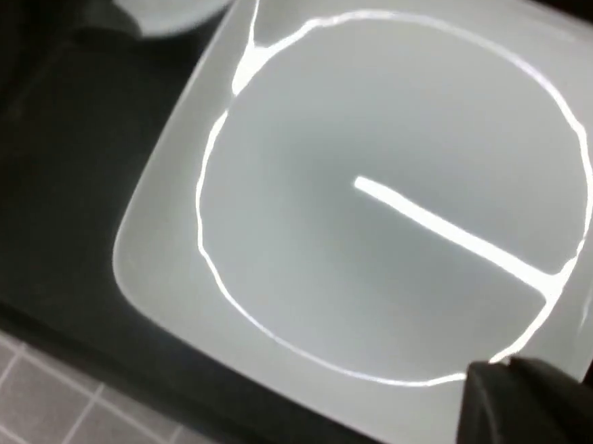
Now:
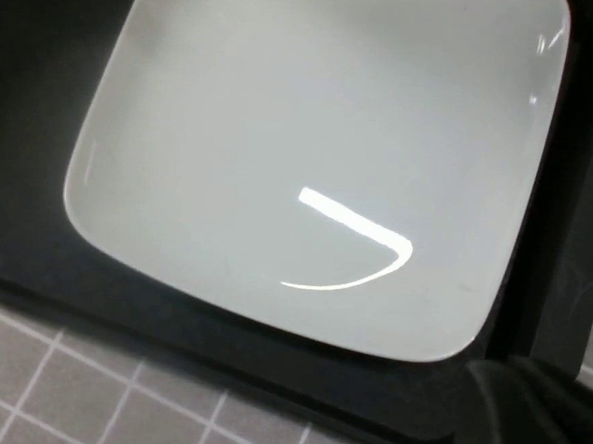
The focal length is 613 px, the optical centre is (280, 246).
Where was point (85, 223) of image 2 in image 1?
[128, 282]
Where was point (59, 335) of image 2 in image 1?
[100, 389]
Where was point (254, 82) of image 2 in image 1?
[316, 138]
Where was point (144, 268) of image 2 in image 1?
[188, 331]
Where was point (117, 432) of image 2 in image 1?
out of view
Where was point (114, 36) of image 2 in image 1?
[172, 76]
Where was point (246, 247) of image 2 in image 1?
[294, 316]
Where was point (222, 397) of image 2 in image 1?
out of view
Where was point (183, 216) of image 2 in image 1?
[232, 277]
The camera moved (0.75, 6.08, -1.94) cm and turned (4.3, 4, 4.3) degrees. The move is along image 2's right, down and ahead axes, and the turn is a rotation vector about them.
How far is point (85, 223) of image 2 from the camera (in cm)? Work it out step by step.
In image 1: (128, 282)
Lens distortion: small
With the camera's turn undone = (128, 282) rotated by (-4.3, -4, -4.3) degrees = (85, 343)
Parallax in y = 343 - 223 = 120 px
Pixels from centre = 343 - 246 = 97 px
Depth = (focal length * move down - pixels from centre * move ahead) / parallax = (613 * 6.08 - 97 * (-1.94)) / 120 = (3727.04 - (-188.18)) / 120 = 3915.22 / 120 = 32.6 cm
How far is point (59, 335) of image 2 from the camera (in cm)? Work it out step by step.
In image 1: (100, 389)
Lens distortion: small
With the camera's turn undone = (100, 389) rotated by (-4.3, -4, -4.3) degrees = (62, 458)
Parallax in y = 458 - 335 = 123 px
Pixels from centre = 458 - 246 = 212 px
Depth = (focal length * move down - pixels from centre * move ahead) / parallax = (613 * 6.08 - 212 * (-1.94)) / 123 = (3727.04 - (-411.28)) / 123 = 4138.32 / 123 = 33.6 cm
